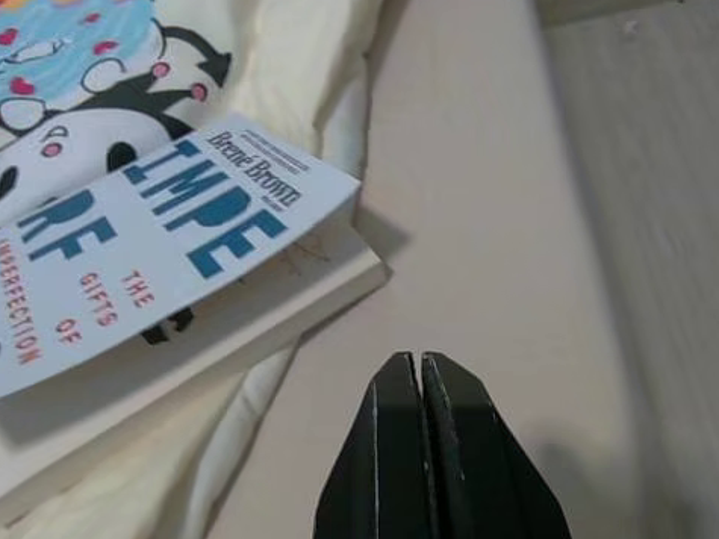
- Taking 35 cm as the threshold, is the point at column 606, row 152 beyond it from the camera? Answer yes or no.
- yes
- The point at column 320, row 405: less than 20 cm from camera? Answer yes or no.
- no
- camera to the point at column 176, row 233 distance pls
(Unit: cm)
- 27.6 cm
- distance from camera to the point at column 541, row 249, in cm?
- 29.3 cm
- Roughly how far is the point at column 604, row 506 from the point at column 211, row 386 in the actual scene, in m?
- 0.163 m
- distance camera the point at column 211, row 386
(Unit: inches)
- 10.4 in
